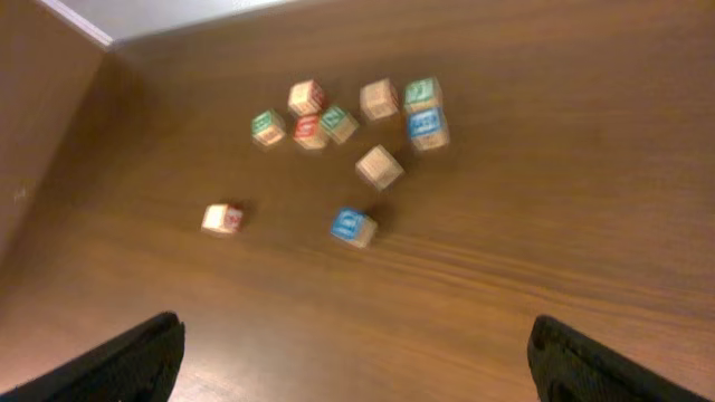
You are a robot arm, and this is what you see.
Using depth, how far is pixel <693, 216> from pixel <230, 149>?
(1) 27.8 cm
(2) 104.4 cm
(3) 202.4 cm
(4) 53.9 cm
4
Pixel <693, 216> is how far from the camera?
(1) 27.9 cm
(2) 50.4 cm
1
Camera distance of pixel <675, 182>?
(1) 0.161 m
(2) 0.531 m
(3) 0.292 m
3
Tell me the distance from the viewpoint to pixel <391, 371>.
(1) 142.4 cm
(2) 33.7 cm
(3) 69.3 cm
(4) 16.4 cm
2
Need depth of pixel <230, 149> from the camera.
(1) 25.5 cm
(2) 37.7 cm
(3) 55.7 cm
3
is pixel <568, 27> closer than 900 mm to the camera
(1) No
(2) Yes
2
